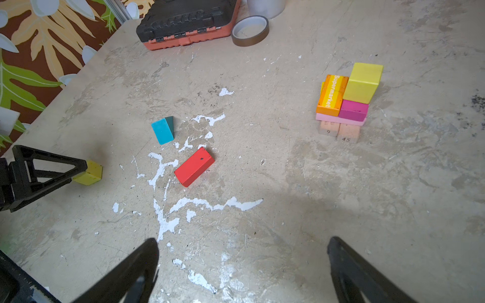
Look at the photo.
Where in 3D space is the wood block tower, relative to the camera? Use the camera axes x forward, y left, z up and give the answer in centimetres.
(21.8, -13.3, 5.8)
